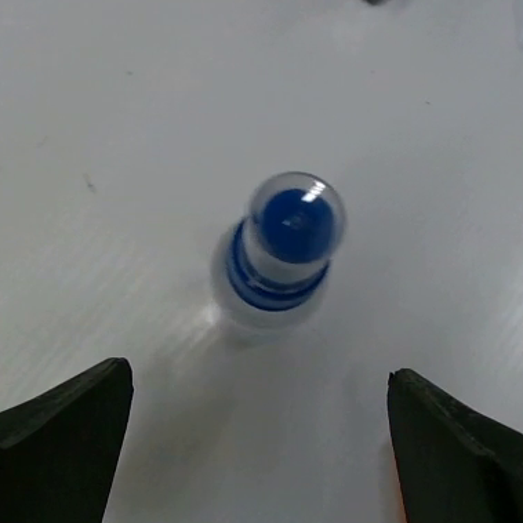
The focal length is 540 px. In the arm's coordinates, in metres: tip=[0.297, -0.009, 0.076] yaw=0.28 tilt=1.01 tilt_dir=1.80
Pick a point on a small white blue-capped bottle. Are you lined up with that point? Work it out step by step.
Small white blue-capped bottle: pixel (271, 264)
Going straight down, the gripper lands at: (250, 379)
Error right in the image: about 0.000 m
Error up in the image: about 0.020 m
Image right, in the arm's axes = (cos(yaw), sin(yaw)) = (cos(0.28), sin(0.28)) = (0.961, 0.276)
Image up, in the arm's axes = (-sin(yaw), cos(yaw)) = (-0.276, 0.961)
Move = error right * image right + error up * image up = 0.000 * (0.961, 0.276) + 0.020 * (-0.276, 0.961) = (-0.006, 0.019) m
Target = tip + move = (0.297, -0.009) + (-0.006, 0.019) = (0.291, 0.010) m
Length of the move = sqrt((-0.006)^2 + 0.019^2) = 0.01992 m
Lined up (within 0.02 m)? 0.01992 < 0.02, so yes
